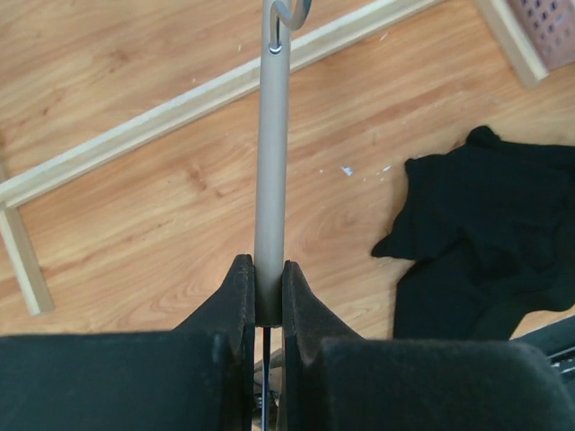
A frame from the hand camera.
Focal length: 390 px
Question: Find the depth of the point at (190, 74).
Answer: 45.0 centimeters

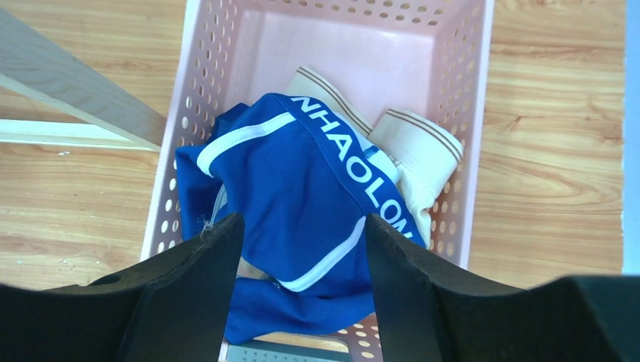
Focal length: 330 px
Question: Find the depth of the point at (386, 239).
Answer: 10.8 centimeters

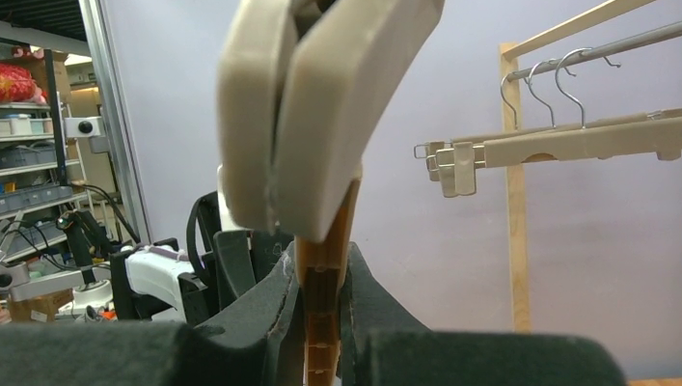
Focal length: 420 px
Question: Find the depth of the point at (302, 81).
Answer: 6.6 centimeters

